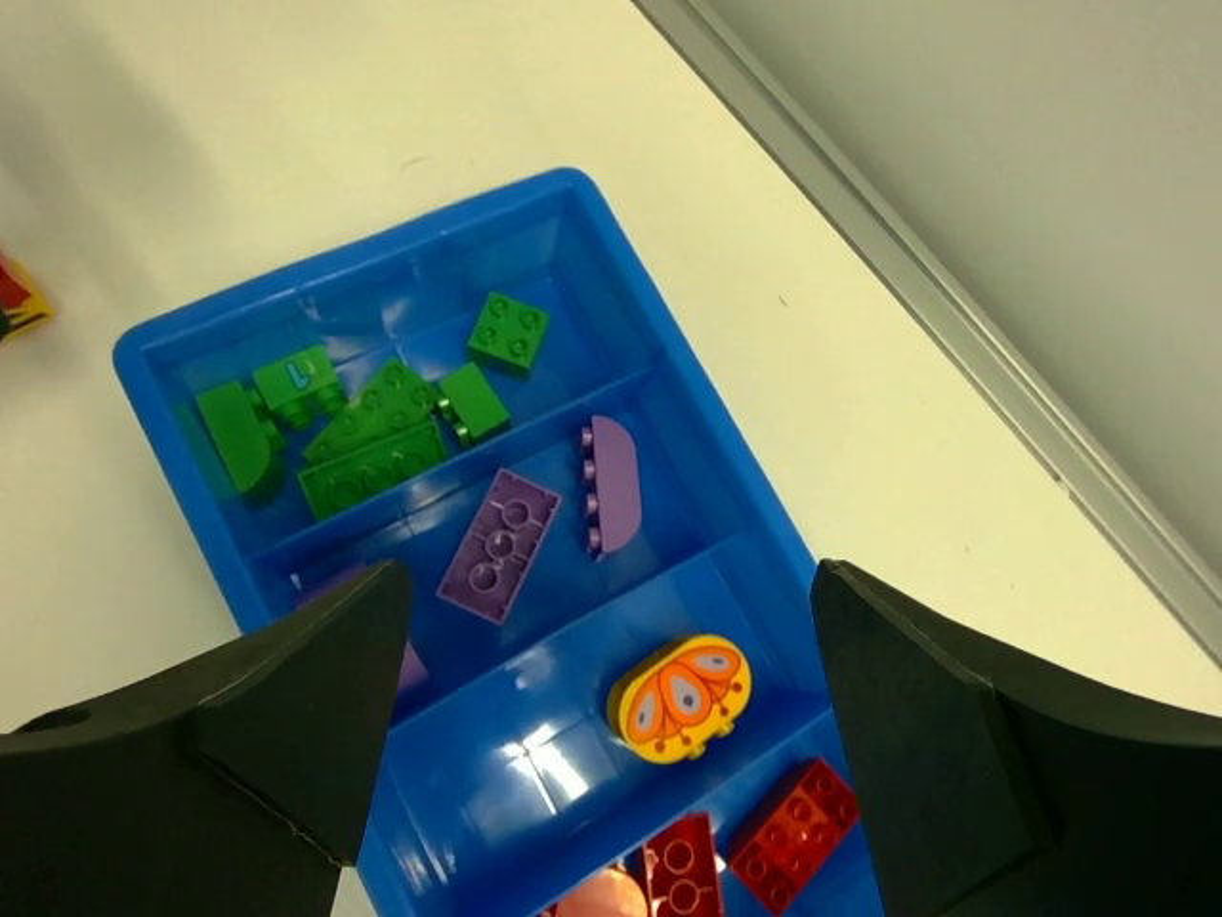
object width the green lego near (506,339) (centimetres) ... 3.1
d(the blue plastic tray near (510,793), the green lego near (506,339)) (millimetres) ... 208
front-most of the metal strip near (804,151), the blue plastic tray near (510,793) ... blue plastic tray
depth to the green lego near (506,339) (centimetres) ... 36.0
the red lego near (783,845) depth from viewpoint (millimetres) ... 328
